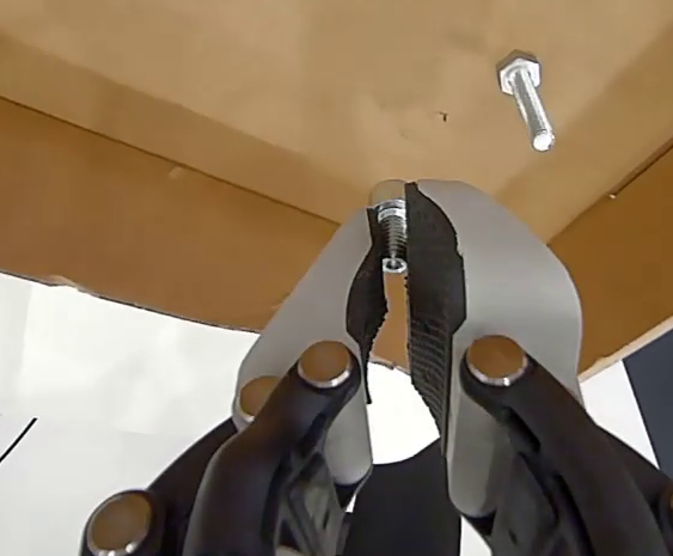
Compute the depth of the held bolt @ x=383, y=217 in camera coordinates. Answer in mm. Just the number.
127
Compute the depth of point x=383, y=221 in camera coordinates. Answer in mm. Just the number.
127
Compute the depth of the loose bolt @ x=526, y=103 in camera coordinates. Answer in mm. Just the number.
168
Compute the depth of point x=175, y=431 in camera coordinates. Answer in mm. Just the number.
424
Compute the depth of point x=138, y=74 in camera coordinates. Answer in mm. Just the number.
195
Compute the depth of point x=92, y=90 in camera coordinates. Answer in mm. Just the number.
200
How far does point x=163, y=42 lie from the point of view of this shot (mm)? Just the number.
186
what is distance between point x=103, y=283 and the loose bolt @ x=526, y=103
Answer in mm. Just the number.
137
